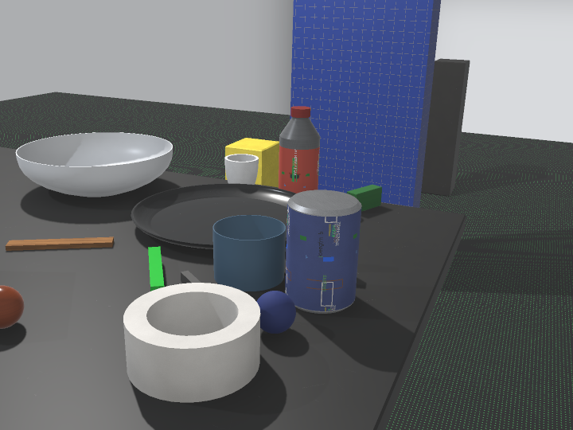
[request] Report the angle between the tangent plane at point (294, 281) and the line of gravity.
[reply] 0°
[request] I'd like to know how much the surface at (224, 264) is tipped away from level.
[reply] 89°
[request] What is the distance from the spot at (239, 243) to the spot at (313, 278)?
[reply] 9.1 centimeters
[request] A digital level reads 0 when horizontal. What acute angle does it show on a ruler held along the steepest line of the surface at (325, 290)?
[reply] 90°
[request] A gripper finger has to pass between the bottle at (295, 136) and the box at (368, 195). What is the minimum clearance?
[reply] 6.1 centimeters
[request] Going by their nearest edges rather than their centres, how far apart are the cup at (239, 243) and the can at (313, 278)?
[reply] 1.6 centimeters
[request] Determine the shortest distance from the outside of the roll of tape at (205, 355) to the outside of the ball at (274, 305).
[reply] 1.1 centimeters
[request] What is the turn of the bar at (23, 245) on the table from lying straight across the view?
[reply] 9°
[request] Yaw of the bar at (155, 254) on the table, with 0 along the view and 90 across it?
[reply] 14°
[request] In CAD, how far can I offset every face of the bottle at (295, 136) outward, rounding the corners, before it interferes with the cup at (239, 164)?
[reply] 4.2 centimeters
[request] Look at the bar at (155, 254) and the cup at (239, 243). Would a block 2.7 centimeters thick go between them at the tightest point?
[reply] Yep
